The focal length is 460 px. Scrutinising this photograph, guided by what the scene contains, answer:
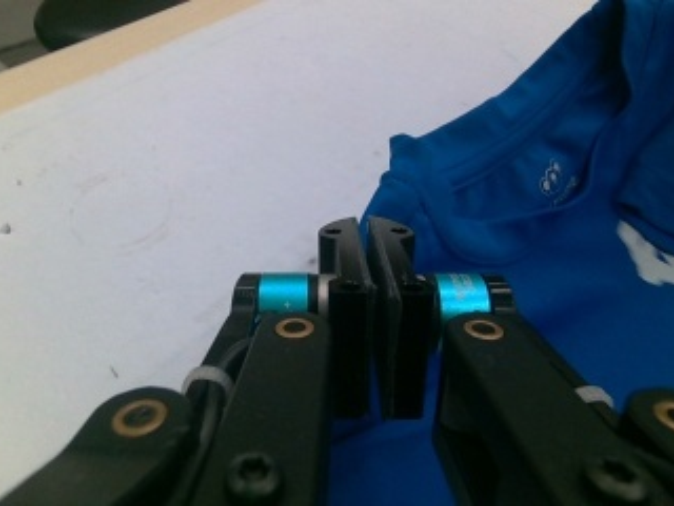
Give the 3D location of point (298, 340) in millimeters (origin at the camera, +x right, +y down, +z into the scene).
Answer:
(-6, 14, 72)

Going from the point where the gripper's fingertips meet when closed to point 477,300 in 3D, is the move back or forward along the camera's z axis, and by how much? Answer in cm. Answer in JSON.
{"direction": "back", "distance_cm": 2.4}

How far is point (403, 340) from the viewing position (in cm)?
8.5

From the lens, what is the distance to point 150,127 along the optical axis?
0.266m

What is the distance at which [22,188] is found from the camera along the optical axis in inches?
9.18

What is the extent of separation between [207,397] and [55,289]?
0.552 ft

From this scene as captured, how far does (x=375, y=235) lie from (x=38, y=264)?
176 mm

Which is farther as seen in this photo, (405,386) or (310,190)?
(310,190)

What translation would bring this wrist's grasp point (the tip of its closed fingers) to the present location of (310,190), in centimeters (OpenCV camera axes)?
(-2.0, -3.5, 12.9)

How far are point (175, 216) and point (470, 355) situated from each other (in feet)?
0.625

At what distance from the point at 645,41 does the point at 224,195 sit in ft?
0.658

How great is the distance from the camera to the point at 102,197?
0.232 metres

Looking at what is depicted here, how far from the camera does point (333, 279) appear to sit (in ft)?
0.295

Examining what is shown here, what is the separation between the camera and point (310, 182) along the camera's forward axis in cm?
24.5

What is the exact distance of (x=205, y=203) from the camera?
0.233m

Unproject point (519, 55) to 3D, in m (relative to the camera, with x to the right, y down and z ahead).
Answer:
(0.131, -0.142, 0.331)

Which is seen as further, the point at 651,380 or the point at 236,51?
the point at 236,51

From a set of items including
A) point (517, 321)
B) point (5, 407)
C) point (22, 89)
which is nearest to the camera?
point (517, 321)

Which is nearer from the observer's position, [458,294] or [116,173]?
[458,294]

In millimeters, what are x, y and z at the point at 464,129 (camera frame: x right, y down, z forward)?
(53, -51, 191)

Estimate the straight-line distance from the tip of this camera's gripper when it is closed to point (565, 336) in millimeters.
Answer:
125

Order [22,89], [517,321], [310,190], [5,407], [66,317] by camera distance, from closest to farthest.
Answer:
[517,321], [5,407], [66,317], [310,190], [22,89]

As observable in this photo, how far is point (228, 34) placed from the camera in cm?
33.2

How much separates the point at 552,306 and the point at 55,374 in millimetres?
206

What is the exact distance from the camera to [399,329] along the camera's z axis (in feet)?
0.278

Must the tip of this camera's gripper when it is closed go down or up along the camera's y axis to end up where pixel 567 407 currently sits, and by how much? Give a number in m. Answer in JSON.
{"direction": "down", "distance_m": 0.018}

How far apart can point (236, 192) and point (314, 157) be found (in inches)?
1.95
